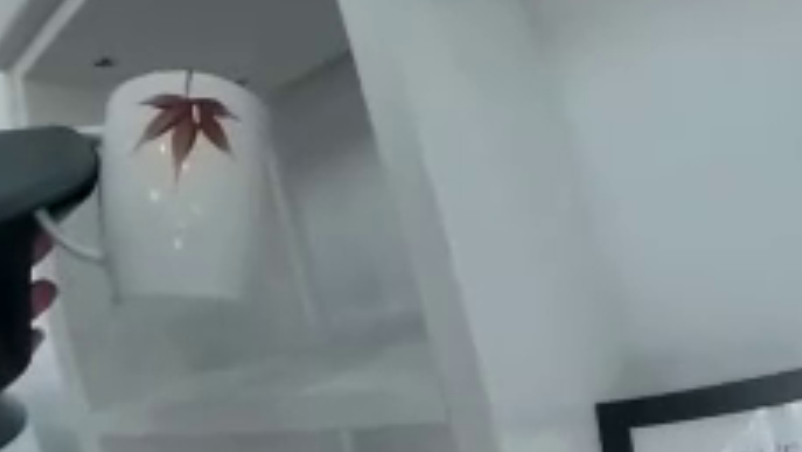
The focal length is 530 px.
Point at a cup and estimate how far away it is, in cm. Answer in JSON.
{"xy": [183, 187], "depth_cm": 20.1}
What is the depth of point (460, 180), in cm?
18.3
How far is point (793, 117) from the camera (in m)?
0.289
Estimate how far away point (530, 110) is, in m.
0.301
